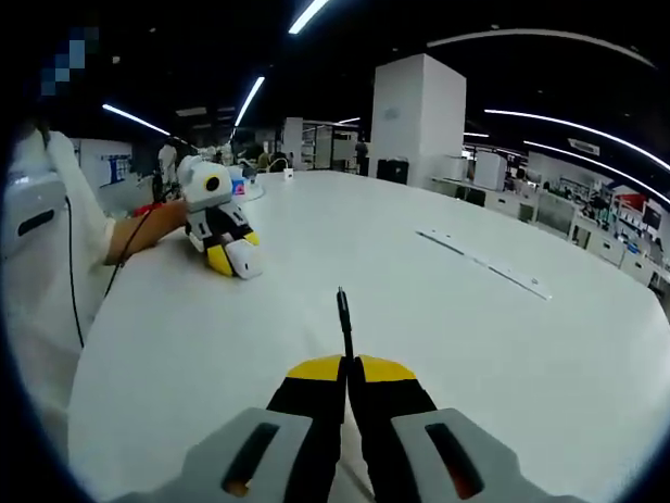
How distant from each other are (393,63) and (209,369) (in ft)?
13.00

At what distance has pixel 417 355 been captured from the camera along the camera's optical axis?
16.5 centimetres

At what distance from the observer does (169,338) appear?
161 millimetres

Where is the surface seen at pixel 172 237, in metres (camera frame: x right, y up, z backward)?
(-0.349, 0.032, -0.399)

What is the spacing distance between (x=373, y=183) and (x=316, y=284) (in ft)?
3.46

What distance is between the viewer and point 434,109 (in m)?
2.47

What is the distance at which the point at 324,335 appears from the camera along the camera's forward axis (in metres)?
0.19

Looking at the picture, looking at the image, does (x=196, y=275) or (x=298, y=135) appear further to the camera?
(x=298, y=135)

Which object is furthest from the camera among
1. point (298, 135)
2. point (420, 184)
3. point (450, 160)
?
point (298, 135)

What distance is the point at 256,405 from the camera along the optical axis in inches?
4.70

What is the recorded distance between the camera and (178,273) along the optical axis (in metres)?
0.27

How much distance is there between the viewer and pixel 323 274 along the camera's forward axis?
289 millimetres

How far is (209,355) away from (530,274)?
46.1 cm

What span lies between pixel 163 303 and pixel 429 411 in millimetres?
274

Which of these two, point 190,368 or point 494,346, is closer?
point 190,368

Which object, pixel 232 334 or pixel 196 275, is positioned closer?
pixel 232 334

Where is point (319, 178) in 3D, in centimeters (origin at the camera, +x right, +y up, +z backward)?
(-9.1, 42.1, -128.2)

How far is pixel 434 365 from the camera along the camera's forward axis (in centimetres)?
15.3

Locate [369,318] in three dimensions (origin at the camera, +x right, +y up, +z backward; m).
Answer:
(0.033, -0.064, -0.210)

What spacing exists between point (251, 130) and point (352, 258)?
263.44 inches

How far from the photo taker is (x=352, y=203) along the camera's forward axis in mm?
689

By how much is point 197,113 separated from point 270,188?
6070 mm

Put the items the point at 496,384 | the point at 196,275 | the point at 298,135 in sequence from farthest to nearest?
the point at 298,135 → the point at 196,275 → the point at 496,384
